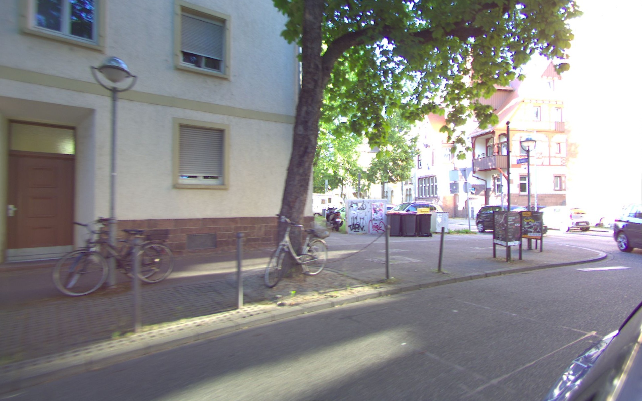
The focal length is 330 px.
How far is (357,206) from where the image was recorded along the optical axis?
1611 cm

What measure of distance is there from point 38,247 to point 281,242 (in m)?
5.84

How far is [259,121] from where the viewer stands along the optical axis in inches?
390

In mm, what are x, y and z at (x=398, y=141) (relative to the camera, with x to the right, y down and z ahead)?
(6924, -4498, 28015)

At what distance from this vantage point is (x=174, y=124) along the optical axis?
861cm

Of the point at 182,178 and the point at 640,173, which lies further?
the point at 640,173

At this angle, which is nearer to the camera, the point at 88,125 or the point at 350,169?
the point at 88,125

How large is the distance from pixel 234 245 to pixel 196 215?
134 cm

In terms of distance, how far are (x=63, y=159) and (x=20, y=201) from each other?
3.98 ft

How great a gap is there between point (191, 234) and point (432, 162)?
125ft

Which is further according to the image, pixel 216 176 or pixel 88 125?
pixel 216 176

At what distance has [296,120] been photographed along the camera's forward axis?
636cm

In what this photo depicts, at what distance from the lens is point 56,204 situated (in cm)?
776

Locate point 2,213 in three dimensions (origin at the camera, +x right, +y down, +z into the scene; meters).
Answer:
(-6.68, 0.34, 7.06)

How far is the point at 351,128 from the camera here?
962 cm

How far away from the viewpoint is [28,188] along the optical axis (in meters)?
7.46

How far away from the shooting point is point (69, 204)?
7.92 meters

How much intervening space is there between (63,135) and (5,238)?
2473 millimetres

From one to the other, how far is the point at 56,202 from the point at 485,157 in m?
36.5

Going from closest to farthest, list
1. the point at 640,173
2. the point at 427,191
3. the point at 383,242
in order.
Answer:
the point at 383,242, the point at 640,173, the point at 427,191

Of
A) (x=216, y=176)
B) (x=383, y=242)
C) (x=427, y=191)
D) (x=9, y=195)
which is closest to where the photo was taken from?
(x=9, y=195)

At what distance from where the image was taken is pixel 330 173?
43.2 m

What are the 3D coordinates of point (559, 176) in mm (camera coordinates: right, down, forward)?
(25290, -2014, 34608)
